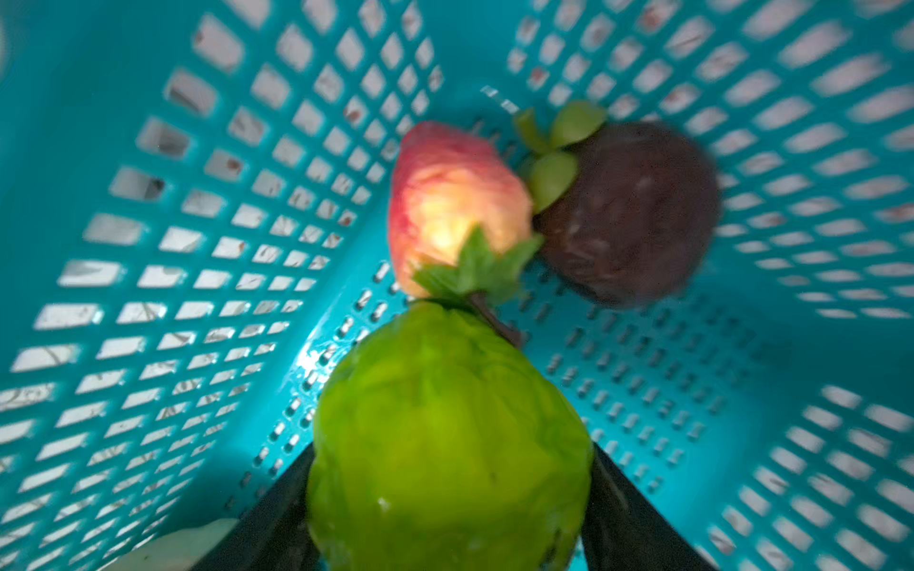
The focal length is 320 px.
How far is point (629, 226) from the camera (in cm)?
9.7
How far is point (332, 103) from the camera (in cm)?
9.3
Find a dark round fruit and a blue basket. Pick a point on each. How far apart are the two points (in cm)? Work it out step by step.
Dark round fruit: pixel (626, 231), depth: about 9.7 cm
Blue basket: pixel (204, 127), depth: about 7.0 cm
Gap across the image: about 10.9 cm
Depth gap = 9.7 - 7.0 = 2.7 cm
Distance = sqrt(gap across the image^2 + depth gap^2) = sqrt(10.9^2 + 2.7^2) = 11.2 cm
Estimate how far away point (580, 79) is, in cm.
11.4
